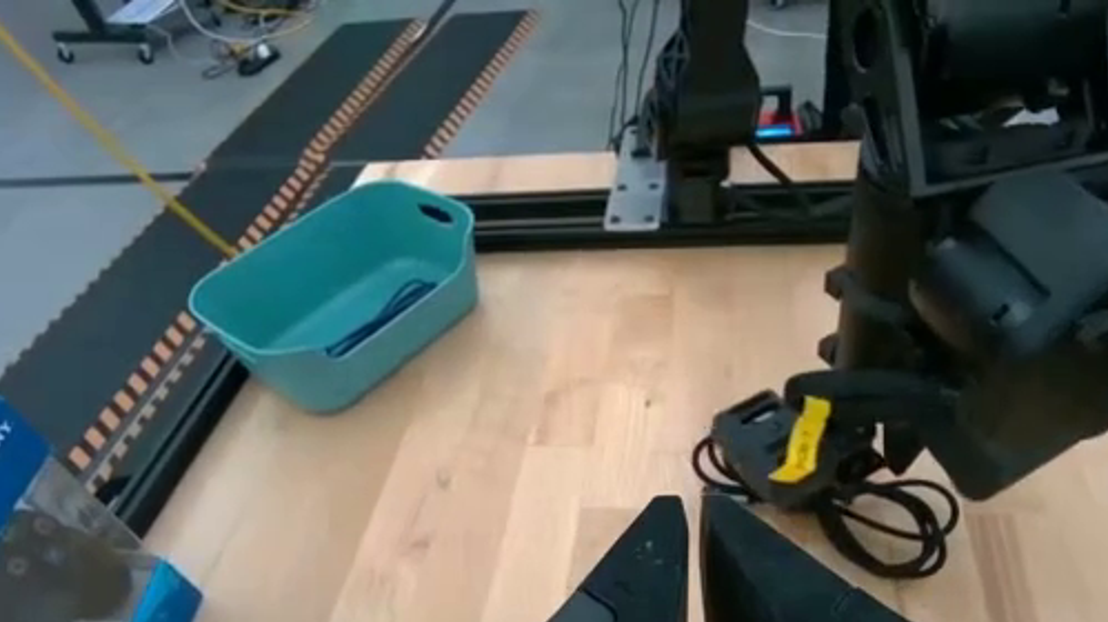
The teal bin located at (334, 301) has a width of 211 mm.
